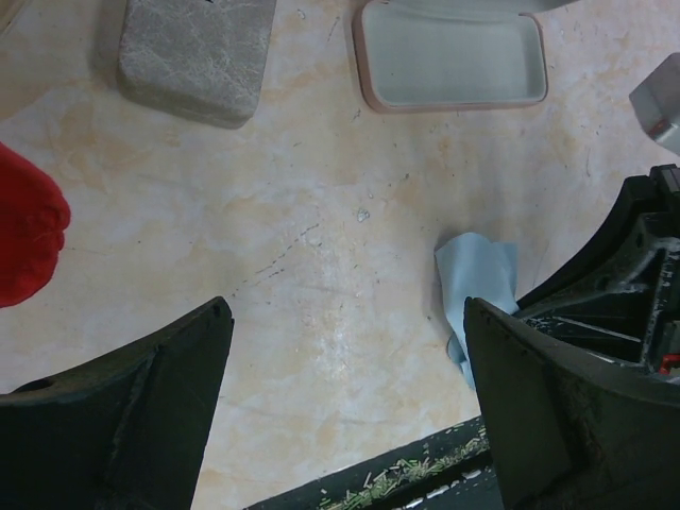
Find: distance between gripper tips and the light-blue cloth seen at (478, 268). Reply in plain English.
I'd put it at 17.9 centimeters.
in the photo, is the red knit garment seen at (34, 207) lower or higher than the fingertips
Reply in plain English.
The red knit garment seen at (34, 207) is higher in the photo.
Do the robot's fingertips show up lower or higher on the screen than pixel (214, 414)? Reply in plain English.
In the camera image, the robot's fingertips appear higher than pixel (214, 414).
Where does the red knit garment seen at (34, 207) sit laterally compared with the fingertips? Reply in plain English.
6.9 centimeters left to line up with the red knit garment seen at (34, 207).
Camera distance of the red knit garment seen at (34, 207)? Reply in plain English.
Its depth is about 9.0 centimeters.
